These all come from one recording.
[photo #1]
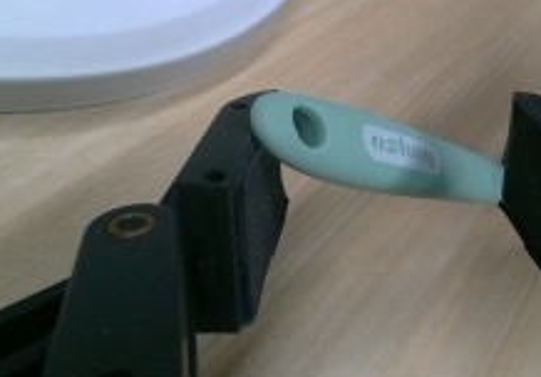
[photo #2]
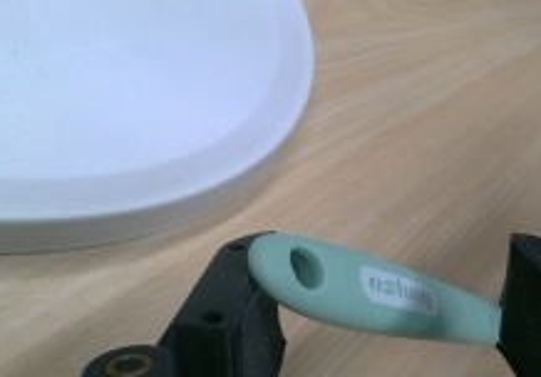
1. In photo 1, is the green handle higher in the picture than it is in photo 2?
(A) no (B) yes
B
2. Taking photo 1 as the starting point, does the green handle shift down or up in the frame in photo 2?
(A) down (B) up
A
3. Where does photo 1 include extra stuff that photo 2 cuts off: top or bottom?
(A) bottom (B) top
A
